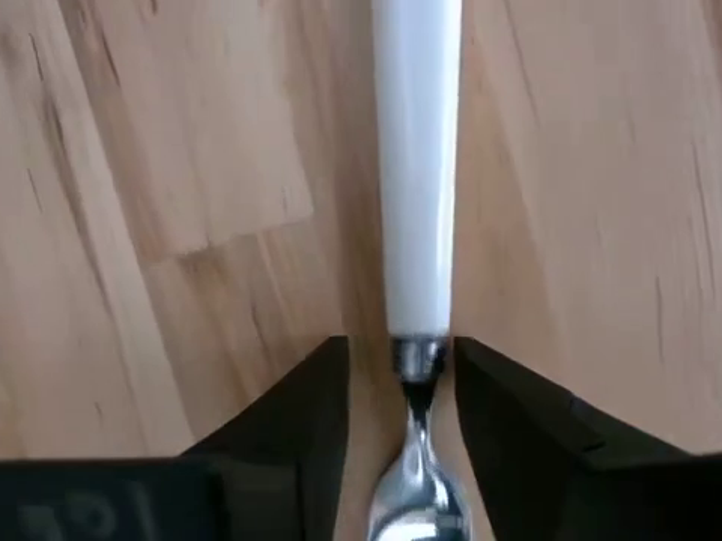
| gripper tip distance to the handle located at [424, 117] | 2 inches. |
